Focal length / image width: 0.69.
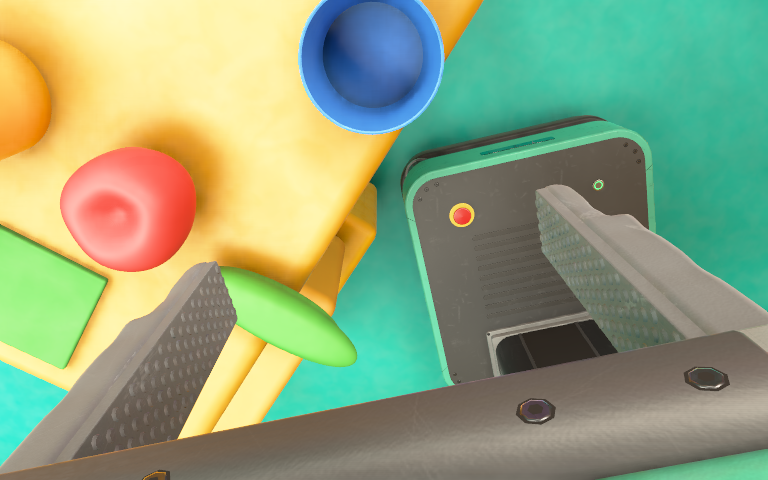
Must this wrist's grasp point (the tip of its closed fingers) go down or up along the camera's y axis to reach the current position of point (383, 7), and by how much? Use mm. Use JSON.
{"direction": "up", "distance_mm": 177}

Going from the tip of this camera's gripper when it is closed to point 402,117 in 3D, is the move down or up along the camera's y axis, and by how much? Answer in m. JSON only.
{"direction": "up", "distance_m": 0.088}

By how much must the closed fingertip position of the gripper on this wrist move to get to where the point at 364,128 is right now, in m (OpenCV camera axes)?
(-0.011, -0.079, 0.164)

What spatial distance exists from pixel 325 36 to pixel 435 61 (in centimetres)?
9.8

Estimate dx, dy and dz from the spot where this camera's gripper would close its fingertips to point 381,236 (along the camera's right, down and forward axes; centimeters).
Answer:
(-0.5, -1.4, 111.2)

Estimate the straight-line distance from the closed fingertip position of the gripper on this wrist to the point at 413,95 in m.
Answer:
0.233

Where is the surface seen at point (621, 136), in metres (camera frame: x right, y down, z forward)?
(0.430, -0.187, 0.963)

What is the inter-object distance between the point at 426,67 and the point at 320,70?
77 mm

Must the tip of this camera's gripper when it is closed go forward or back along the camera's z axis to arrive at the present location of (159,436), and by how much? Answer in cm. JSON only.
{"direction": "back", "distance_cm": 5.8}

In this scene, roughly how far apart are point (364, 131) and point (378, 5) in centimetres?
11.3

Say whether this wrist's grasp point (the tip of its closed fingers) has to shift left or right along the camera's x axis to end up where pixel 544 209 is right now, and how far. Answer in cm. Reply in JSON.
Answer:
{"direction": "right", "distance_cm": 5.2}

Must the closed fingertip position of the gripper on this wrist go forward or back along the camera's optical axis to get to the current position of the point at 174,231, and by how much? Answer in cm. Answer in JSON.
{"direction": "forward", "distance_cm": 20.4}

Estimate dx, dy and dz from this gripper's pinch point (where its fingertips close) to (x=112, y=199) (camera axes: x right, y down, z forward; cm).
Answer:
(-18.7, -3.4, 18.3)

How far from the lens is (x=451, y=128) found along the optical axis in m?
1.206

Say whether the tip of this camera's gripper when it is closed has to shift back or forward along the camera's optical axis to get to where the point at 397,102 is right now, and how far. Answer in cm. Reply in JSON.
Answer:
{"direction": "forward", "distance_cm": 22.6}

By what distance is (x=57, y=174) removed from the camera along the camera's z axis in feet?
1.454

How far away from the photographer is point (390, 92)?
41.3cm

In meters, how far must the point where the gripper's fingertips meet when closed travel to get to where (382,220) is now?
1.099

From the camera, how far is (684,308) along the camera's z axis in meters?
0.096

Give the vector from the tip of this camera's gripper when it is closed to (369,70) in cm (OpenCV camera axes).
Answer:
(-1.0, -13.6, 22.1)
